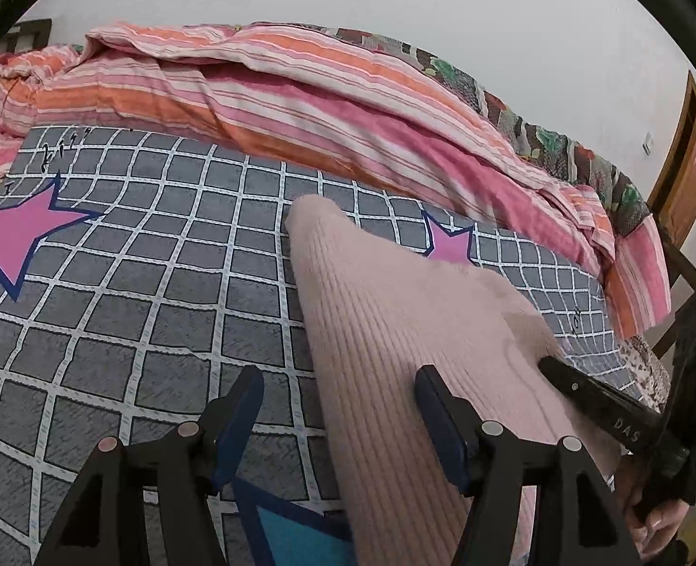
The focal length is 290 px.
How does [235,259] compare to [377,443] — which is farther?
[235,259]

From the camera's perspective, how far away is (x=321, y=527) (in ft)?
0.293

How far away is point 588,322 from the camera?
37.9cm

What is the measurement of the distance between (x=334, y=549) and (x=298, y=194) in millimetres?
299

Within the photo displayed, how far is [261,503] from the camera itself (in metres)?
0.091

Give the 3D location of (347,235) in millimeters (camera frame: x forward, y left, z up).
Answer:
(232, 0, 38)

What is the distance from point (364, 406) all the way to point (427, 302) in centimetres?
9.4

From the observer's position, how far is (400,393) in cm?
11.9

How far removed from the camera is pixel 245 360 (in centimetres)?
14.9

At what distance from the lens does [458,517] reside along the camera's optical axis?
2.97 inches

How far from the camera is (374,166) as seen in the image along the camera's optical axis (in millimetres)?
349

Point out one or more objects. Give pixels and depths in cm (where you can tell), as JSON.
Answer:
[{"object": "grey checked bed sheet", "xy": [152, 250], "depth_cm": 18.7}, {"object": "patterned blanket", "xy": [533, 130], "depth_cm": 49.0}, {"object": "wooden door", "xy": [687, 164]}, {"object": "pale pink ribbed knit garment", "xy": [391, 327], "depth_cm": 15.2}]

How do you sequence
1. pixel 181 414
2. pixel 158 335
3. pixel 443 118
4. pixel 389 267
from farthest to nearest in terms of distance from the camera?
pixel 443 118
pixel 389 267
pixel 158 335
pixel 181 414

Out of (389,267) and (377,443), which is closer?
(377,443)

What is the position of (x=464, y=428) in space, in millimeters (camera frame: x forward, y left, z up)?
(79, -37, -45)

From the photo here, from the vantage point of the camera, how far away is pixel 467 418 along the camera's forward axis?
8.4cm

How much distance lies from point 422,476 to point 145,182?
0.324m

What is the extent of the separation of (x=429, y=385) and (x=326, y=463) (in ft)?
0.199
